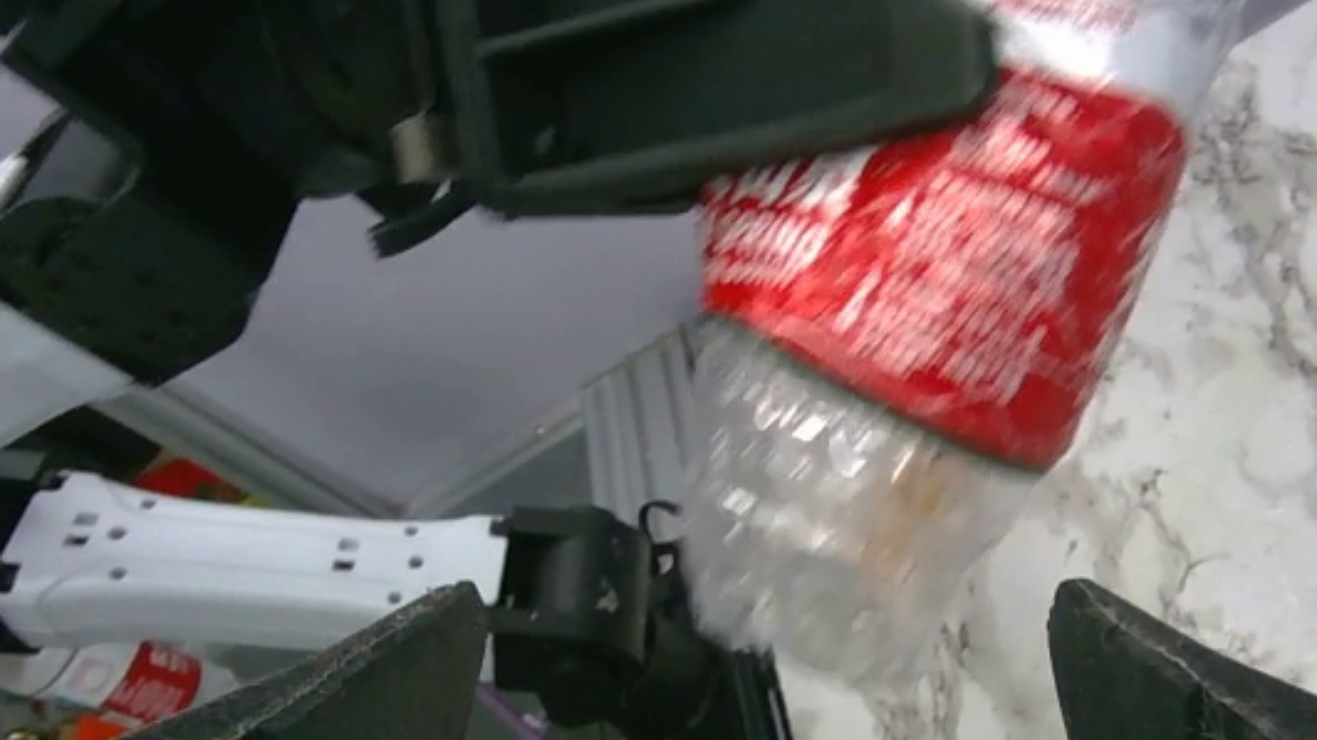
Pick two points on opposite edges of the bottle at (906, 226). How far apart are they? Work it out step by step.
Actual size ≈ 5.9 cm
Edges: (748, 174), (1131, 301)
Size in the image = √((1131 − 748)² + (301 − 174)²) = 404 px
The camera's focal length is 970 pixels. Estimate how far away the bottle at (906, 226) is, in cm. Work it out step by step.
Distance from the camera = focal length × actual size / size in the image = 970 × 5.9 / 404 = 14.2 cm
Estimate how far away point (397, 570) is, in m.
0.41
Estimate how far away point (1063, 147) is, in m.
0.12
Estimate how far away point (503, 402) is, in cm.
73.9
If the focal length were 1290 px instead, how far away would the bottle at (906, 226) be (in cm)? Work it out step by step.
Distance from the camera = focal length × actual size / size in the image = 1290 × 5.9 / 404 = 18.8 cm
